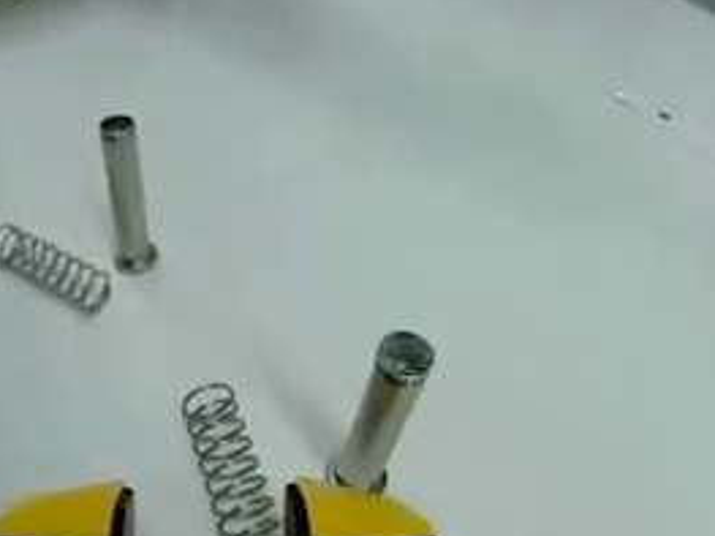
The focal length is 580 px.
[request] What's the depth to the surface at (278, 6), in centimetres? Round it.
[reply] 44 cm
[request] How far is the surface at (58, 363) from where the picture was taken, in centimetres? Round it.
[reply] 16 cm
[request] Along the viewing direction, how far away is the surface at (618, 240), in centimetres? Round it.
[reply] 25 cm
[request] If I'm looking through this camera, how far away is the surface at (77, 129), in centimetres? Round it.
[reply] 26 cm
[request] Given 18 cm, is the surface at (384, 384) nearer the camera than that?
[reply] yes
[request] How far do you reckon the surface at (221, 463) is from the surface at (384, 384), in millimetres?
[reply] 60 mm
